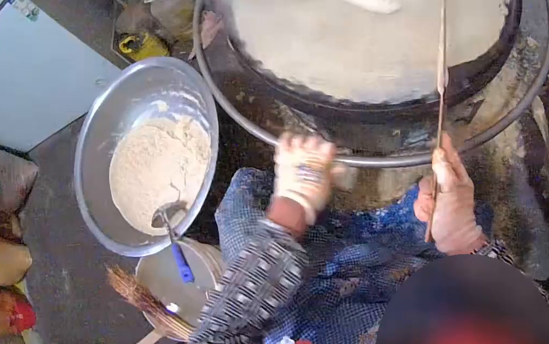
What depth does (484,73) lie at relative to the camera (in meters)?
0.463

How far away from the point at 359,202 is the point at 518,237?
20.82 inches

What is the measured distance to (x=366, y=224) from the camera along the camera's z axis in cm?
78.8

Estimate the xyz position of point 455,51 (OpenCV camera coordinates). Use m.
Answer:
(0.298, -0.197, 0.465)

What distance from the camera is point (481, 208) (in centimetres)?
81.7

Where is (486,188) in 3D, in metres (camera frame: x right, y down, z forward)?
(0.613, 0.065, 0.831)

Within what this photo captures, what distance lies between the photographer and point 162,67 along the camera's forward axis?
86.2 cm

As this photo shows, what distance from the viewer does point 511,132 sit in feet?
2.840

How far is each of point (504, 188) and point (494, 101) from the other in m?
0.280

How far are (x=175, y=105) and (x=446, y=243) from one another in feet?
2.851

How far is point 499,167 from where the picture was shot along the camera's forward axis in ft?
2.791

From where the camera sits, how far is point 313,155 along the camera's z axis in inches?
20.68

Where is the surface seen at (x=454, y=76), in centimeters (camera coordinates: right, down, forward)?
(29.0, -15.2, 46.5)

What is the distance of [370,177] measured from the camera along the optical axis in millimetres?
1014

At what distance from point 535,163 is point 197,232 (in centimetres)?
108.5

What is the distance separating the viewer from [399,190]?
97.6 cm

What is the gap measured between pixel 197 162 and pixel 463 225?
70.9cm
